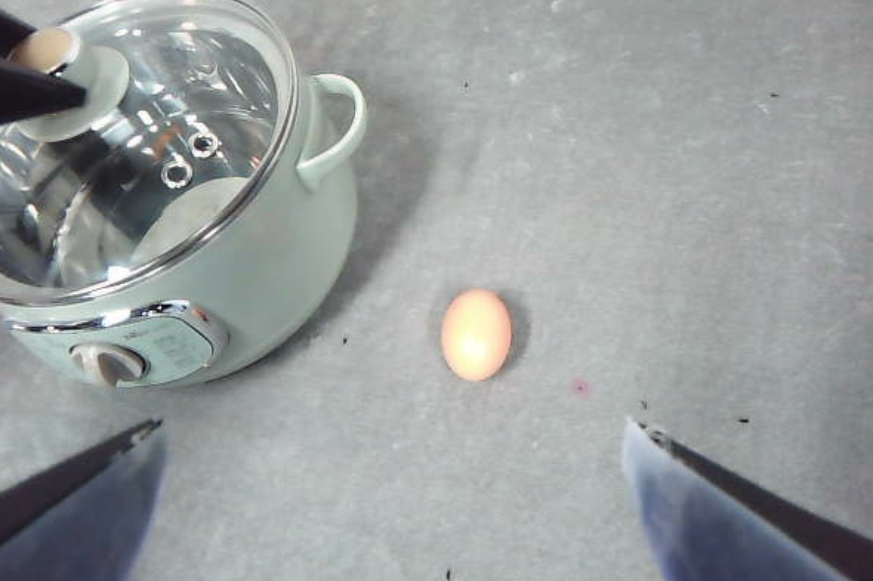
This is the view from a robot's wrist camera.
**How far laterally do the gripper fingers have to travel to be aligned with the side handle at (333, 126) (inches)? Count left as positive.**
1.8

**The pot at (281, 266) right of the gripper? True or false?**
False.

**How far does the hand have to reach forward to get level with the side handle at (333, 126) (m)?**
0.303

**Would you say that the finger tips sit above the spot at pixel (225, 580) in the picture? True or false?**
True.

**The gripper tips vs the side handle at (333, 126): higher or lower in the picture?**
Lower.

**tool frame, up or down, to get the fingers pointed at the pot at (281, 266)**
down

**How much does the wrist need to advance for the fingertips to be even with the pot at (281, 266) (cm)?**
26.0

